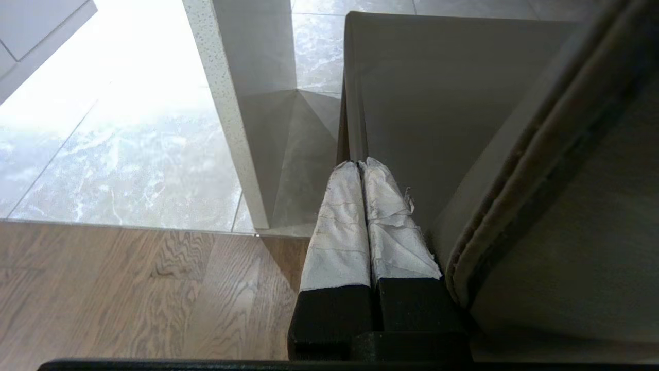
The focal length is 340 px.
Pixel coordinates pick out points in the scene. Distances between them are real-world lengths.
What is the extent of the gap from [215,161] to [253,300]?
0.463 metres

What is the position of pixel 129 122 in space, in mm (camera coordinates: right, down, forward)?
(-681, -228, 1140)

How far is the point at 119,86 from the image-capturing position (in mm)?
1256

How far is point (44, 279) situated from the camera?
31.95 inches

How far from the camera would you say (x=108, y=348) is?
0.722 meters

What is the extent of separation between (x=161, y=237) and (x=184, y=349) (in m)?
0.299

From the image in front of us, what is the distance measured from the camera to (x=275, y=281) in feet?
2.691

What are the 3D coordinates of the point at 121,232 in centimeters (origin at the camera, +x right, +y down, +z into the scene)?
(-55.2, 11.4, 88.8)

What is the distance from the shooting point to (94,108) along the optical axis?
1183 mm

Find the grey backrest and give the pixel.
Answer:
(566,206)

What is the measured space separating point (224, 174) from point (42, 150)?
1.993ft

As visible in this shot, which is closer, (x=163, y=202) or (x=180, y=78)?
(x=163, y=202)

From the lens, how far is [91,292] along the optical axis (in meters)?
0.794

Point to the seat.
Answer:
[437,93]

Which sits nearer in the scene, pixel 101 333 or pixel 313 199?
pixel 101 333

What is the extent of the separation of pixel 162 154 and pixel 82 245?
13.31 inches

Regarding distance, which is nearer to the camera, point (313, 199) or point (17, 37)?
point (313, 199)

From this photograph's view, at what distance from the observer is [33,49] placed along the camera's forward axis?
1.298 metres

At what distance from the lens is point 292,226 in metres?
0.911
